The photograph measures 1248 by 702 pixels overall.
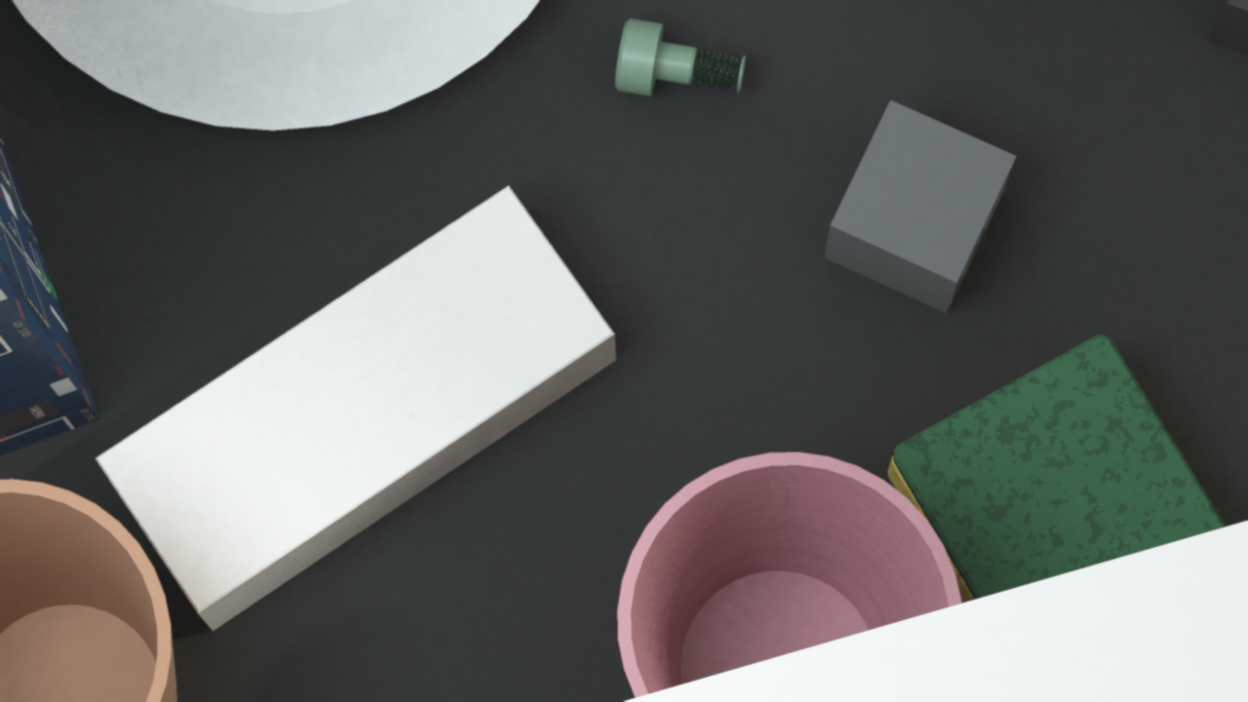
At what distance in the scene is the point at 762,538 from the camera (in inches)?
30.55

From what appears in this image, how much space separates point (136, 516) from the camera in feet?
2.559

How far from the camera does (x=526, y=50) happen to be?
2.749 feet

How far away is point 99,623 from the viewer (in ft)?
2.616

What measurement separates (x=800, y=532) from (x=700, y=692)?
39.7 centimetres

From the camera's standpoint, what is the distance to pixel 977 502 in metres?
0.781

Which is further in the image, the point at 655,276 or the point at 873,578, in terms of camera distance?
the point at 655,276

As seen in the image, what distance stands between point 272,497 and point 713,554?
10.9 centimetres

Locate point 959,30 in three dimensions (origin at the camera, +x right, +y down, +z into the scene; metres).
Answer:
(0.088, -0.084, 0.838)

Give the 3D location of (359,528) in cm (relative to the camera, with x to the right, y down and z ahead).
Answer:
(-6.7, 4.5, 80.3)

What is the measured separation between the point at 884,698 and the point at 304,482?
420 millimetres

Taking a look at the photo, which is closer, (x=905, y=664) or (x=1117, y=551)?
(x=905, y=664)

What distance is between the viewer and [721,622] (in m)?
0.796

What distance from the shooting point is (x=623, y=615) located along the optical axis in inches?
28.50

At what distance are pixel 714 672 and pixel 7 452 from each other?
0.189 metres

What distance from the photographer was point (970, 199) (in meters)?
0.796

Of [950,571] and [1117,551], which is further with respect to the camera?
[1117,551]
